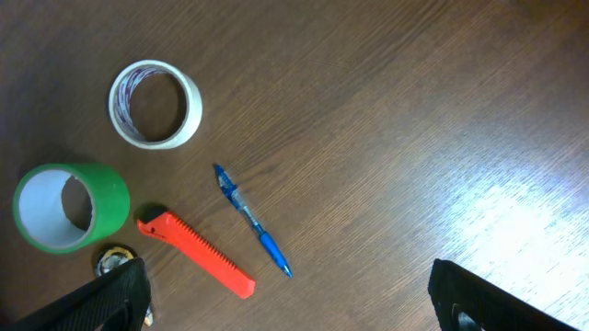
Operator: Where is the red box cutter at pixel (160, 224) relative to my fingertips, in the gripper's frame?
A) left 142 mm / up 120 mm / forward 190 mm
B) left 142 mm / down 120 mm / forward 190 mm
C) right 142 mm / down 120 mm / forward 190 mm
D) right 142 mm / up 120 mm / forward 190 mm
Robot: B)
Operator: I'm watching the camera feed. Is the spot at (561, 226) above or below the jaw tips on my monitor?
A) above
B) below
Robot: A)
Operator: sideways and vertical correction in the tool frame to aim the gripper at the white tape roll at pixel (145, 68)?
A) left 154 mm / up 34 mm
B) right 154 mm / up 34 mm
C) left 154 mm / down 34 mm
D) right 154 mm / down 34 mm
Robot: A)
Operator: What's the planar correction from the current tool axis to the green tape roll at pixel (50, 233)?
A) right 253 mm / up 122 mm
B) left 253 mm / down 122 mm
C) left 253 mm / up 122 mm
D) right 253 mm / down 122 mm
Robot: B)
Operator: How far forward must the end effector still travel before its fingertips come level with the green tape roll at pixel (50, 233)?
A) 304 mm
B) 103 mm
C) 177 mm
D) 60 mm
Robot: C)
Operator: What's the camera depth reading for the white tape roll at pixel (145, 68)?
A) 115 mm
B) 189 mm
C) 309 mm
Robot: C)
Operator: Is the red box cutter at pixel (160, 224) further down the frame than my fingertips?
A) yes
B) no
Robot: B)
